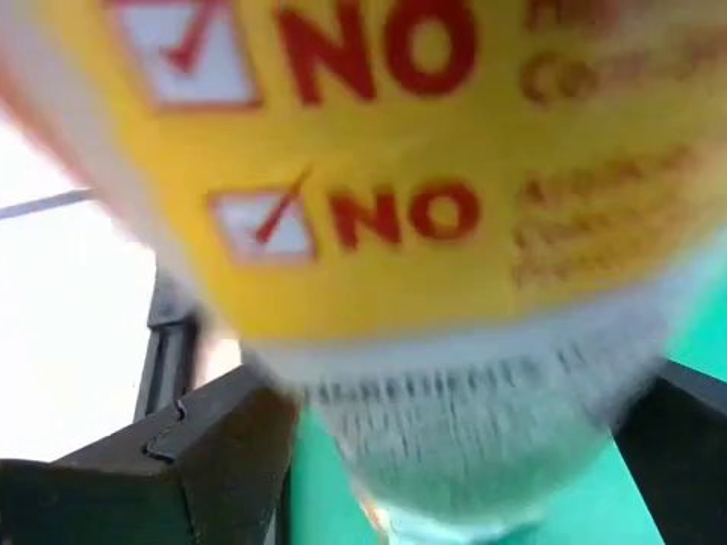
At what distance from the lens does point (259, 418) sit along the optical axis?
8.2 cm

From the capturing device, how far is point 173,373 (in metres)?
0.285

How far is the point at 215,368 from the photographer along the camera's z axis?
0.946 ft

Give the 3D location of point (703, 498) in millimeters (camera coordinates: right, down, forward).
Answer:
(51, 34, 69)

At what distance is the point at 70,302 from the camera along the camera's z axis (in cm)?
36.1

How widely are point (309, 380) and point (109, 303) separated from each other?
1.051 feet

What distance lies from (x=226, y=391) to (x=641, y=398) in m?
0.072

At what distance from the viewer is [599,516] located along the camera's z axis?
0.206 m

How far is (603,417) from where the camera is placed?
0.076 m

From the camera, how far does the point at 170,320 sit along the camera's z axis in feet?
1.013

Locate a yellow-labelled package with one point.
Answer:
(417, 183)

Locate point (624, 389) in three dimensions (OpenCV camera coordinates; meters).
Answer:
(0.040, 0.018, 0.072)

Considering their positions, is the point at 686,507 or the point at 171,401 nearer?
the point at 686,507

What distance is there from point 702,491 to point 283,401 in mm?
70

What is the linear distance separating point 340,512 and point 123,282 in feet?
0.746

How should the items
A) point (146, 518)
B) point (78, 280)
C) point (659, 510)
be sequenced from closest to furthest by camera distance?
point (146, 518) → point (659, 510) → point (78, 280)

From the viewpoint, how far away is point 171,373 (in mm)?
285
